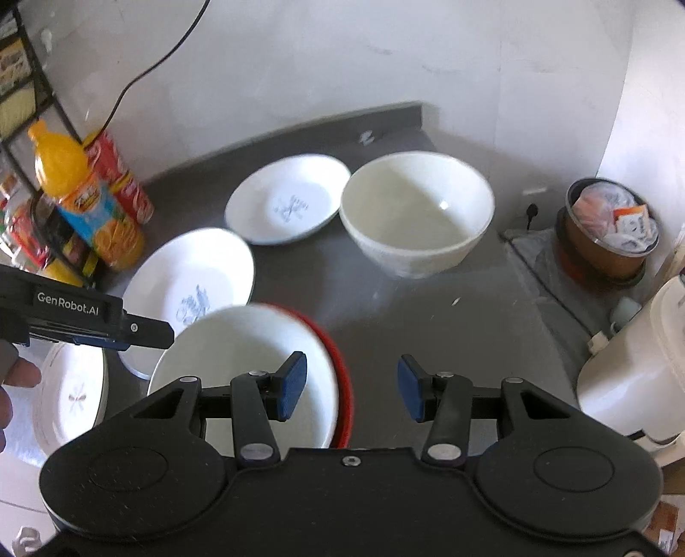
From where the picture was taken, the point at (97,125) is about 37.6 cm away.
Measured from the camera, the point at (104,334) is 12.9 cm away.
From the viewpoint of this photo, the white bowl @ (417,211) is 36.9 cm away.
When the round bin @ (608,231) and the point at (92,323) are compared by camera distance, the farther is the round bin @ (608,231).
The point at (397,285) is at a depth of 33.5 cm.
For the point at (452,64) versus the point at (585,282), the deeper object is the point at (585,282).
